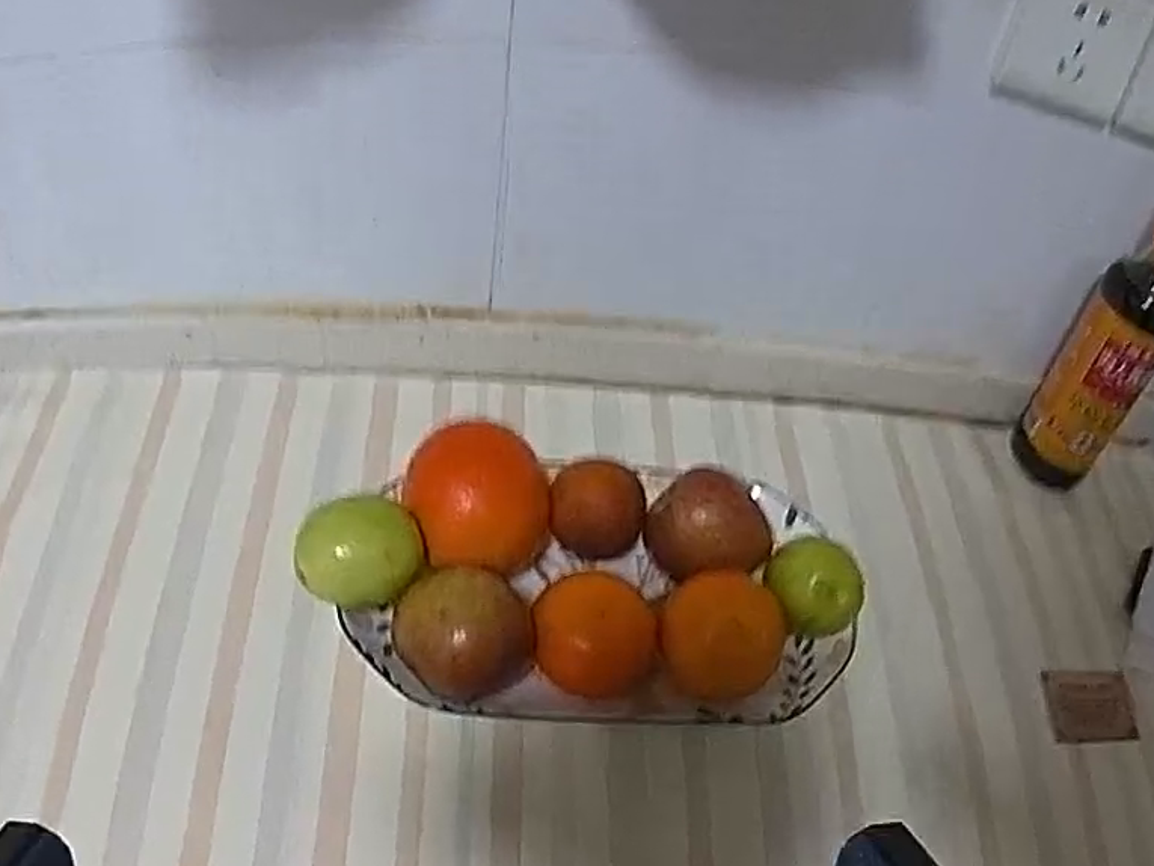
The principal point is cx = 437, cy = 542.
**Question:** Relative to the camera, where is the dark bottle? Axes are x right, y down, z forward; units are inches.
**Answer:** (16.6, -6.0, 17.3)

